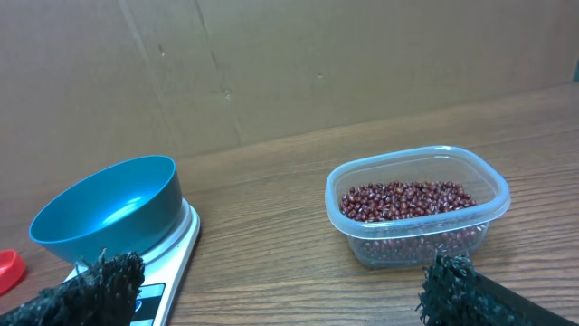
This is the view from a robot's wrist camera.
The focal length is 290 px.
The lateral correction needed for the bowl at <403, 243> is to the right.
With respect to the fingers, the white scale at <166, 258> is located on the left.
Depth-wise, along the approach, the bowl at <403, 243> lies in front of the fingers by 13 centimeters.
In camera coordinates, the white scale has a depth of 34 centimeters.
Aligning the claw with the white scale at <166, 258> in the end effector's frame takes 14 centimeters to the left and 18 centimeters down.
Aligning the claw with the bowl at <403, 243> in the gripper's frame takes 10 centimeters to the right and 10 centimeters down.
